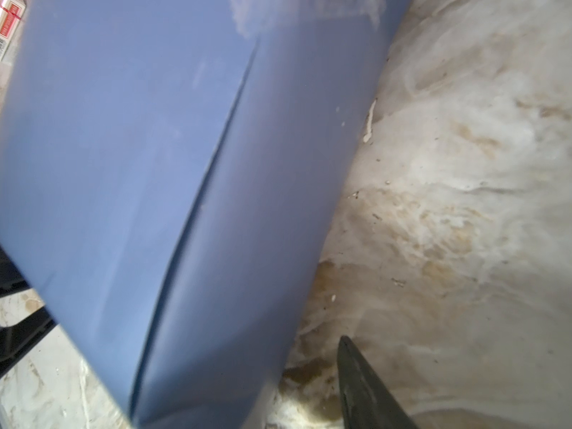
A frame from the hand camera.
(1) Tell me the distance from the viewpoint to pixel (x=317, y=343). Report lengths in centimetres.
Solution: About 11.0cm from the camera.
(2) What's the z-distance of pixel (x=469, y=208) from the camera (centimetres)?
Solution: Roughly 9.3cm.
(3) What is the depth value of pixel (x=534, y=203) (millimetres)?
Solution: 86mm from the camera.
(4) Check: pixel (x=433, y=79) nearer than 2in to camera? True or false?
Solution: false
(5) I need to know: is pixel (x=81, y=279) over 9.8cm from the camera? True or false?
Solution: false
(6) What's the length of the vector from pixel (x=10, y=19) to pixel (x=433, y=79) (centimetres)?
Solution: They're about 54.2cm apart.
